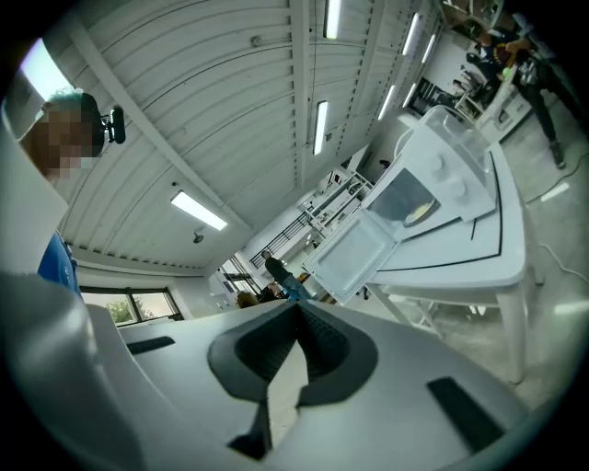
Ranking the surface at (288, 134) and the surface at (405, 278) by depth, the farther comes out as the surface at (288, 134).
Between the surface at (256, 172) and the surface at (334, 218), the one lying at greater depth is the surface at (334, 218).
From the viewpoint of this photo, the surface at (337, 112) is 2.36 m away.
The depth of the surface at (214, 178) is 1.85 m.
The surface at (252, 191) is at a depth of 2.74 m.
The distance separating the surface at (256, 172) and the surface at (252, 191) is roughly 0.46 m.
